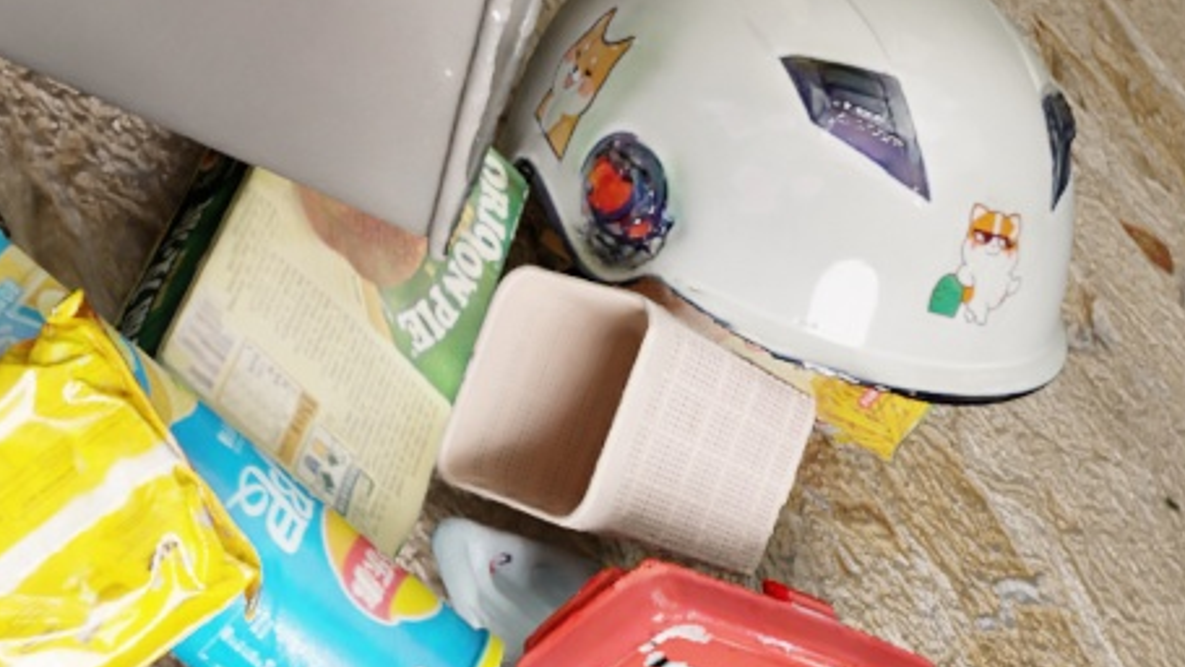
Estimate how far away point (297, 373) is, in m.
0.863
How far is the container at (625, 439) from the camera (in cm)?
93.0
